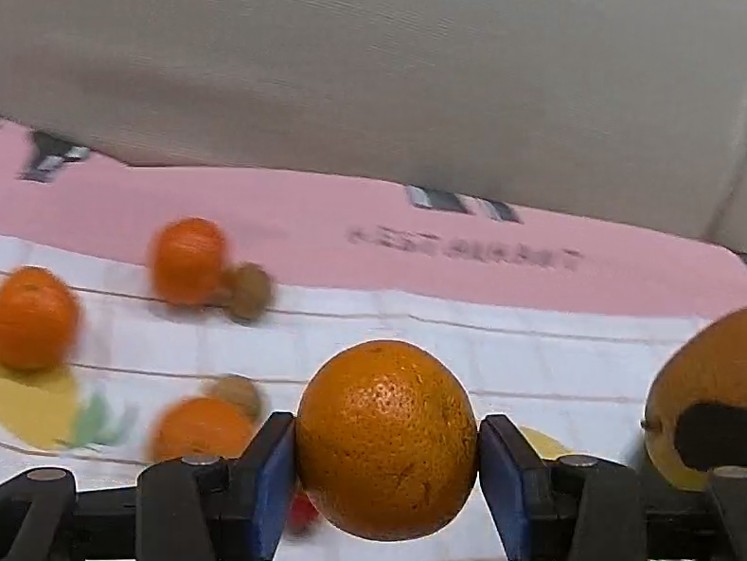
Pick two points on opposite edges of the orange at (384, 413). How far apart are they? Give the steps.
Actual size ≈ 4.0 cm
Opposite edges: (382, 340), (388, 539)
Size in pixels = √((388 − 382)² + (539 − 340)²) = 199 px
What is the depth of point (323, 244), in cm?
42.3
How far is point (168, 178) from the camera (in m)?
0.408
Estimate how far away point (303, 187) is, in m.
0.456
